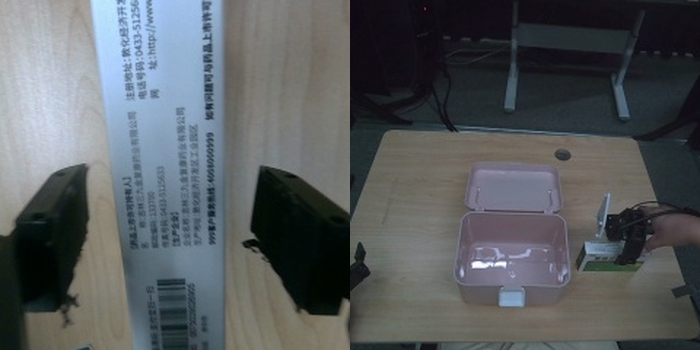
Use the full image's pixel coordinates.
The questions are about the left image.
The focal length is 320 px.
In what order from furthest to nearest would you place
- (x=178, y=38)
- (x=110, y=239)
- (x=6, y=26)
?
(x=110, y=239), (x=6, y=26), (x=178, y=38)

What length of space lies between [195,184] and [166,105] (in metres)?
0.022

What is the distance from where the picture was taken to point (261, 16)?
0.513 feet

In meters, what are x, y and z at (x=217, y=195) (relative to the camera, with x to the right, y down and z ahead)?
(0.011, 0.006, 0.085)

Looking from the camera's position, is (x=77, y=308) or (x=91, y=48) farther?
(x=77, y=308)

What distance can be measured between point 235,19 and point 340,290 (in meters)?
0.128

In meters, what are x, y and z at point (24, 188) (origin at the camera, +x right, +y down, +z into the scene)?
(-0.086, 0.008, 0.173)

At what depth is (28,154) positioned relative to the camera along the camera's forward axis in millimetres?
167

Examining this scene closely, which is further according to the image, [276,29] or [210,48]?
[276,29]

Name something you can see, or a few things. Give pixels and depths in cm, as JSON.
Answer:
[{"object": "carton", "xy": [162, 110], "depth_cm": 7.8}]

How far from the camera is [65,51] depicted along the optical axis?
15.2cm

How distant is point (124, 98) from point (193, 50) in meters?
0.019

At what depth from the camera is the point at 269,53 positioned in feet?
0.533

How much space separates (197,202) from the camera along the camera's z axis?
8.5cm

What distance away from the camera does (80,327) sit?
21.0cm

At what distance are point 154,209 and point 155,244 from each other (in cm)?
1.1

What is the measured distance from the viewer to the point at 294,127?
0.580ft

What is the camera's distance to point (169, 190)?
0.275 feet
